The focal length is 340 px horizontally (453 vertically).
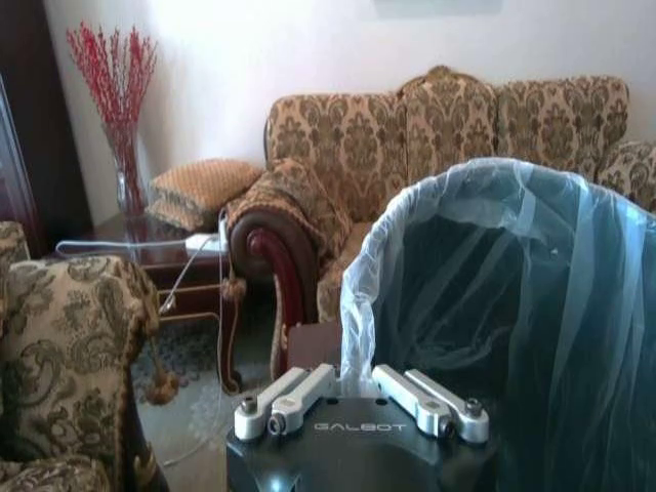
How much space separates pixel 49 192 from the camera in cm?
178.0

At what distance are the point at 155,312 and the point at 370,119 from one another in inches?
52.74

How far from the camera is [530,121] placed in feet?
6.196

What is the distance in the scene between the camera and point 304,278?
4.318 ft

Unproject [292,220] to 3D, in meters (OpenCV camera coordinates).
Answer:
(-0.150, -0.083, 1.286)

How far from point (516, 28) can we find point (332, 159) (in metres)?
1.409

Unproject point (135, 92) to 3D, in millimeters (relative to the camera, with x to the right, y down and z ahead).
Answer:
(-1109, -667, 1876)

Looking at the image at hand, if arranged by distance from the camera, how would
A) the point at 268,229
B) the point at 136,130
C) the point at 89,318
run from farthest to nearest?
the point at 136,130 > the point at 268,229 > the point at 89,318

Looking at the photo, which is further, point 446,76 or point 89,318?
point 446,76

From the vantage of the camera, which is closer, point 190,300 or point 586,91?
point 190,300

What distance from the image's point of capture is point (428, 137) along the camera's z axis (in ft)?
6.160

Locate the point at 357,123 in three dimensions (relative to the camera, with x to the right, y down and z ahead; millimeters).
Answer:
(140, -519, 1824)

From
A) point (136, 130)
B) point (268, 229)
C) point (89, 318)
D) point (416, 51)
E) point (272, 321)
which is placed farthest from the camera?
point (416, 51)

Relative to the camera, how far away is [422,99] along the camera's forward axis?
1884 millimetres

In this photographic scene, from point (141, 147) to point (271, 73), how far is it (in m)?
0.866

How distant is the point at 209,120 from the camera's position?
2.046 meters

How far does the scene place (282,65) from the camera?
2029 millimetres

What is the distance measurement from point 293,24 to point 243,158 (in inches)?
26.76

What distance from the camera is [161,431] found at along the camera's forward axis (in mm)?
1352

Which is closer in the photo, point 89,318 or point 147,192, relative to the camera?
point 89,318

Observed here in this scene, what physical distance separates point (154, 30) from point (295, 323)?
159.0 centimetres

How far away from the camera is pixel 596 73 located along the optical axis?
2213mm

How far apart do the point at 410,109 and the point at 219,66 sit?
1.148 meters
